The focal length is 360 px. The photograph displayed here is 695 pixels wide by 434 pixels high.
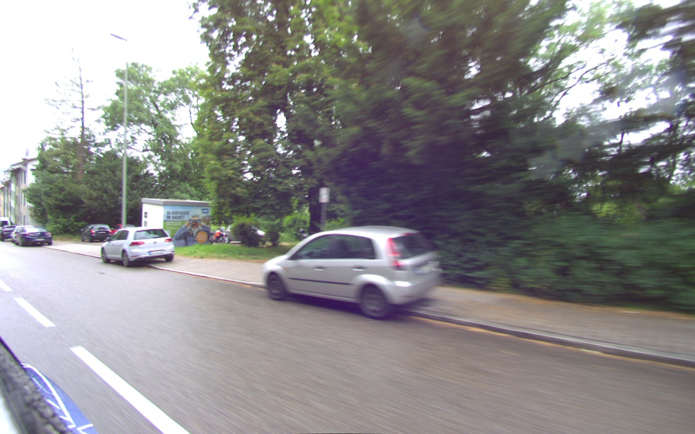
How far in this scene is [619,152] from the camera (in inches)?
262

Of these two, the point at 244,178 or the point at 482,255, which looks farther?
the point at 244,178

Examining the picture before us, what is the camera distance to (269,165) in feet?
52.8

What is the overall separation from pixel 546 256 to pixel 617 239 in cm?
117

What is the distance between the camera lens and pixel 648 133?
629cm

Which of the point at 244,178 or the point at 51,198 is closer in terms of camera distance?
the point at 244,178

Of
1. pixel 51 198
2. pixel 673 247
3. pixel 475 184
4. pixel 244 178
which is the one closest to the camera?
pixel 673 247

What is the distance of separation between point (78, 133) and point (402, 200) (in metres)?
42.0

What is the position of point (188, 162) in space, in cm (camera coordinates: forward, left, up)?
(4593, 1956, 662)

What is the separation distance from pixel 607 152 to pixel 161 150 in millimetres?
44196

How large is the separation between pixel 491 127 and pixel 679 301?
13.8 ft

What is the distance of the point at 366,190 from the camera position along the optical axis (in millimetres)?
9383

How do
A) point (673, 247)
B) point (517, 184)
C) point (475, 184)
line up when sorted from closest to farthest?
1. point (673, 247)
2. point (517, 184)
3. point (475, 184)

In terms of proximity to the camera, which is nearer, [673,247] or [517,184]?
[673,247]

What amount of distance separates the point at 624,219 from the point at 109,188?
39.8 metres

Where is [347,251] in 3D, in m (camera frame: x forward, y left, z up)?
(6.56, -0.10, -0.63)

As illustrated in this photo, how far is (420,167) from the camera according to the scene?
844 centimetres

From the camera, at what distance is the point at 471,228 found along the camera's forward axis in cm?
782

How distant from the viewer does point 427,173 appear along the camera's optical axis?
830 centimetres

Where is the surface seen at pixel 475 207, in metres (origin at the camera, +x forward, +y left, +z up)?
(7.72, -2.86, 0.18)

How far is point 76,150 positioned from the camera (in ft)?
135

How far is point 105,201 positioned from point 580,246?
125ft

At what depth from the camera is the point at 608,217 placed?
21.2 feet
